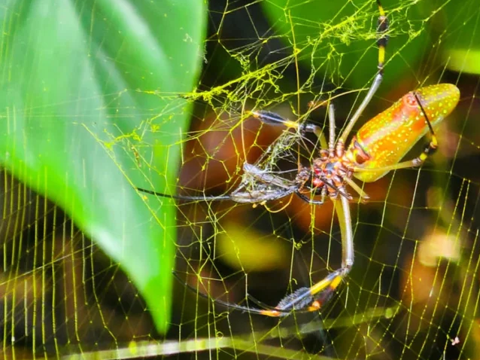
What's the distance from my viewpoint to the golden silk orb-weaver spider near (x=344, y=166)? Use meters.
0.113
